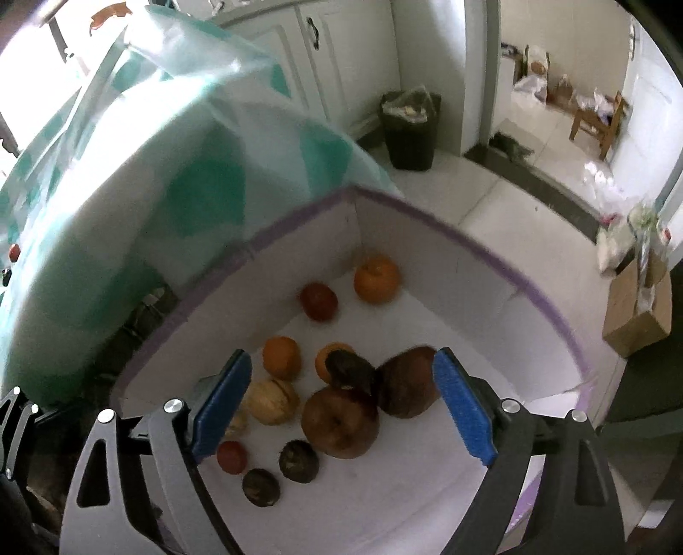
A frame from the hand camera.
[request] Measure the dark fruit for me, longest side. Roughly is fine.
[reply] 0.04 m
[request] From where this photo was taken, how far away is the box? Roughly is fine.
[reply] 0.17 m
